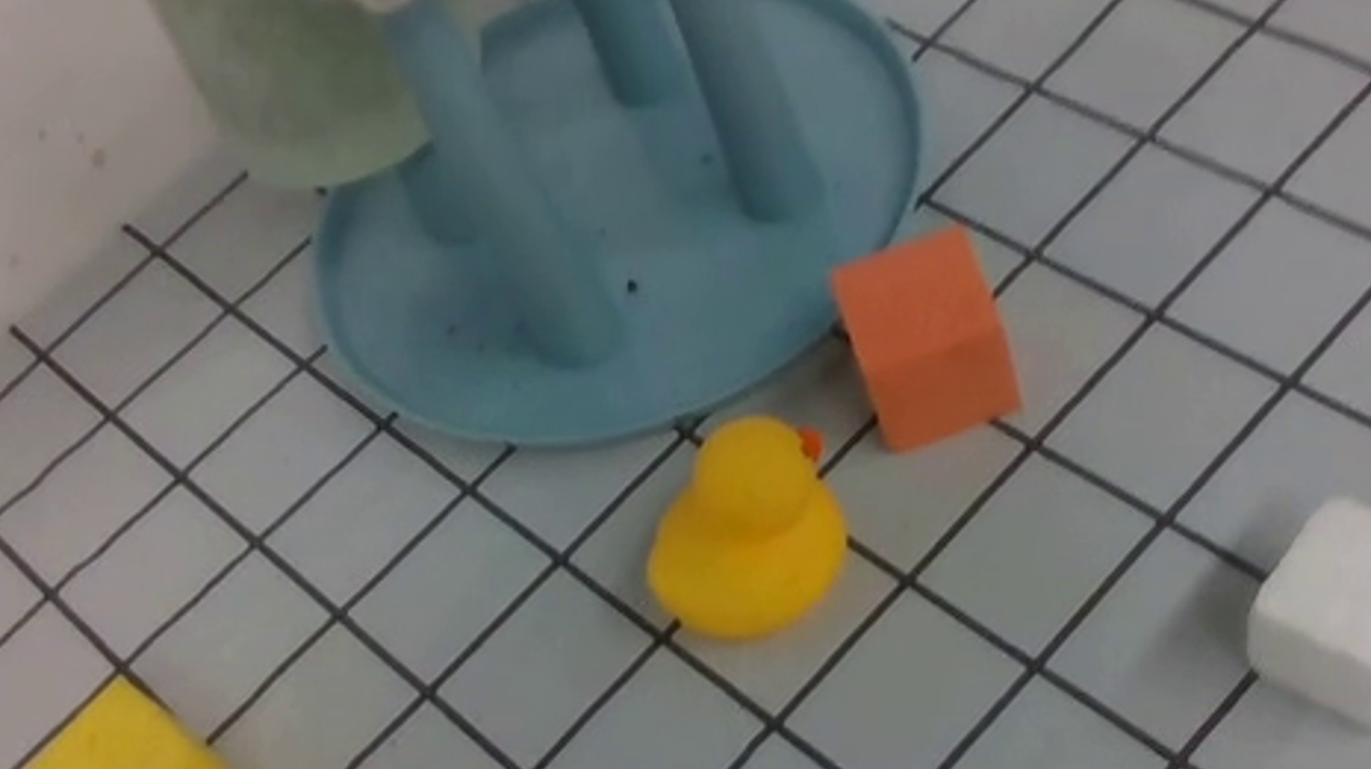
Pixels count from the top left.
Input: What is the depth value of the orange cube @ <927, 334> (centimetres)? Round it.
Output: It's roughly 44 centimetres from the lens.
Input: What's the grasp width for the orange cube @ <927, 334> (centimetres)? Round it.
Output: I'd estimate 4 centimetres.
